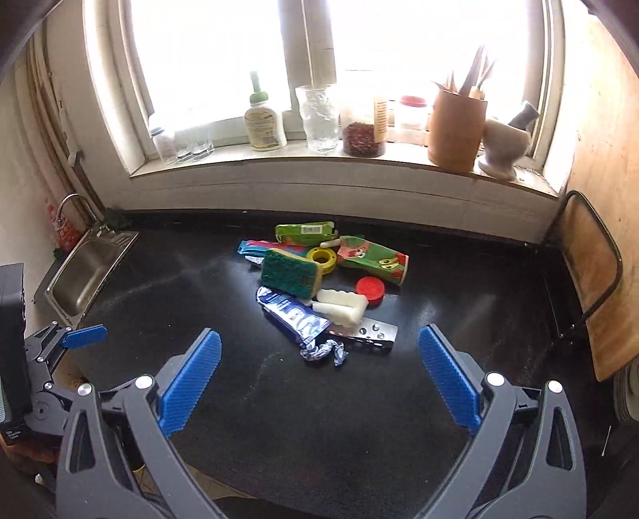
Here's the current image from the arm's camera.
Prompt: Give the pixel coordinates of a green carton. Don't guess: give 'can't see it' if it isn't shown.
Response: column 305, row 231

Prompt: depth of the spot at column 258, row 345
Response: 369 mm

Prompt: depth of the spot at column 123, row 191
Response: 597 mm

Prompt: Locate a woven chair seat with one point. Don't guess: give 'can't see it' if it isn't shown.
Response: can't see it

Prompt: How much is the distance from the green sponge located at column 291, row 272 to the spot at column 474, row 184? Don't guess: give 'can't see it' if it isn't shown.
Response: 361 mm

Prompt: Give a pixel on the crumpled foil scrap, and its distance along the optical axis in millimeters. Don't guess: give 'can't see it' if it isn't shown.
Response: column 322, row 351, 326 mm

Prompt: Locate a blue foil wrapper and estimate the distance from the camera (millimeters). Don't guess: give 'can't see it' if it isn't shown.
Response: column 293, row 313, 367 mm

